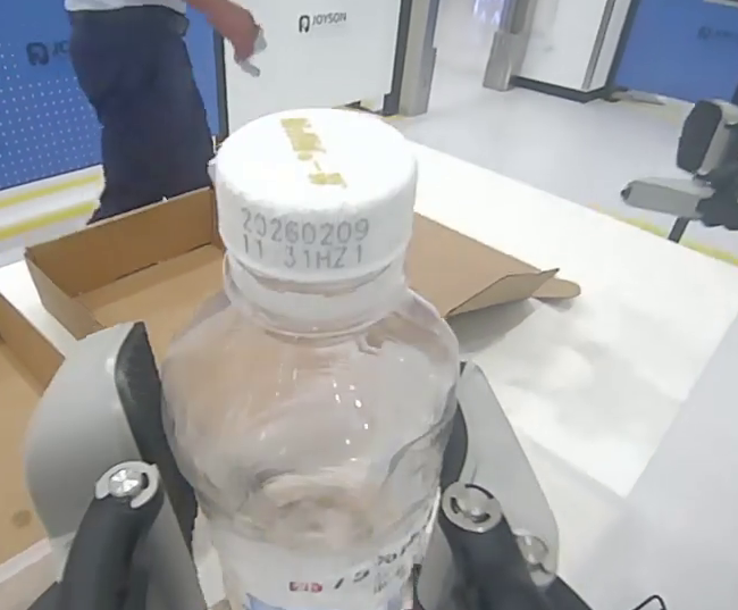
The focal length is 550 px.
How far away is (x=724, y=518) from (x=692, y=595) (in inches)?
10.71

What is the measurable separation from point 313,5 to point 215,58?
0.671 meters

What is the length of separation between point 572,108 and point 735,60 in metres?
1.201

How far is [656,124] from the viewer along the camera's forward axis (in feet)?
13.852

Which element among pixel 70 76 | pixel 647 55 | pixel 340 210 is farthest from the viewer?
pixel 647 55

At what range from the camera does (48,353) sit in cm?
37.8

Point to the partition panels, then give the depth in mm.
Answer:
[313, 19], 3098 mm

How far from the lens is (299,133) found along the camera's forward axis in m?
0.097

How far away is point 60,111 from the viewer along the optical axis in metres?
2.291

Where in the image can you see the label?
(330,599)

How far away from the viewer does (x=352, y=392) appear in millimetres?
99

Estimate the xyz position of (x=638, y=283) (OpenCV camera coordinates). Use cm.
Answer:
(32.0, -2.4, 69.0)

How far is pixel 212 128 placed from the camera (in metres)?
2.941

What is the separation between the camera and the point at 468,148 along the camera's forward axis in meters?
3.366

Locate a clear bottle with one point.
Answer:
(312, 428)

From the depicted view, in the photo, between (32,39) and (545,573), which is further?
(32,39)

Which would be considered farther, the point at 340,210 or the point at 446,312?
the point at 446,312

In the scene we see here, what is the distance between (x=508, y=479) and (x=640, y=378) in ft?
1.636

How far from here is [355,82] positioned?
357.3cm

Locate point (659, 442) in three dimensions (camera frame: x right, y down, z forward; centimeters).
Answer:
(24.4, 11.6, 47.2)
